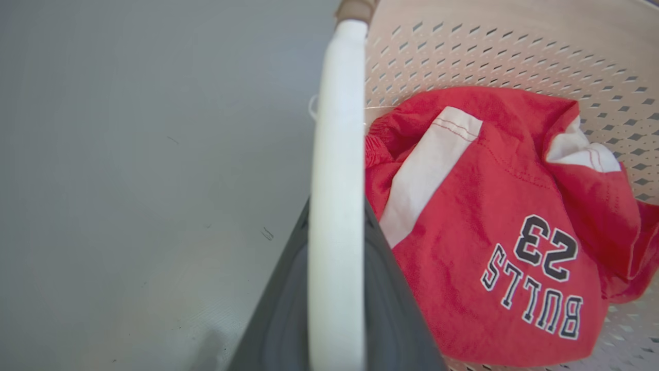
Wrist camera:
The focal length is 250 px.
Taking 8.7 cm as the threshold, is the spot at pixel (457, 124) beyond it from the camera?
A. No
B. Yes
B
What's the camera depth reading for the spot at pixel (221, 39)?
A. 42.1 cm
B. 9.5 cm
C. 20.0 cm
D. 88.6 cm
C
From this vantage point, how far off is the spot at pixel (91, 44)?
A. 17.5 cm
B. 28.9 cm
A
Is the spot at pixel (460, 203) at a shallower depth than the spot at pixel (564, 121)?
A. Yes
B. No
A
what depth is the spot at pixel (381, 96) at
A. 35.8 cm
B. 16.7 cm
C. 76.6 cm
B
